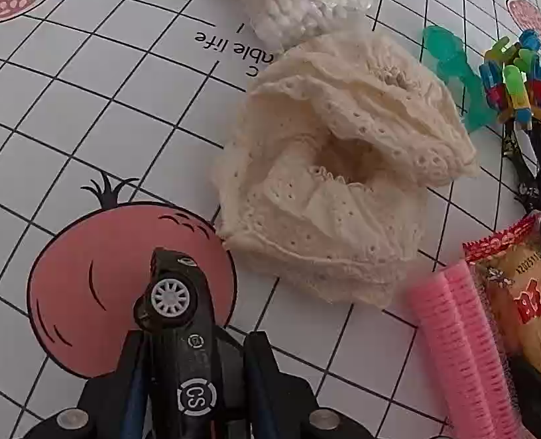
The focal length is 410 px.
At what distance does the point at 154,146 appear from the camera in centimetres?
14.4

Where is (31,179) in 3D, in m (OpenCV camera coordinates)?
(-0.086, -0.016, 0.129)

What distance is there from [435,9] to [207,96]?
0.166m

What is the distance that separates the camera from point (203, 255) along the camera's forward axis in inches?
5.28

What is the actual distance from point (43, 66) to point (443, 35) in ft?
0.598

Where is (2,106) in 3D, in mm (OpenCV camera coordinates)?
(-107, -49, 136)

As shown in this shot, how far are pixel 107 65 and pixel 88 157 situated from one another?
0.045m

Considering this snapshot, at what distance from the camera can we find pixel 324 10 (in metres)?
0.150

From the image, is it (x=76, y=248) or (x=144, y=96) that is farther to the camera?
(x=144, y=96)

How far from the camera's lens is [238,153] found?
0.129m

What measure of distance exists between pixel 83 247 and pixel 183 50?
94mm

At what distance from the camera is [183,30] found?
0.544ft

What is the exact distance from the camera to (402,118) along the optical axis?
0.385 feet

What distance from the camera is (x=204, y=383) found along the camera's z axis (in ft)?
0.304

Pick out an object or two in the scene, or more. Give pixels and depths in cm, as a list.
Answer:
- black toy car (188,381): 9.2 cm

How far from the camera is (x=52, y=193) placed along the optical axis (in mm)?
129

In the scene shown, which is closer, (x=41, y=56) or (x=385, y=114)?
(x=385, y=114)

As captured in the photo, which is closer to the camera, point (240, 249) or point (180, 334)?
point (180, 334)
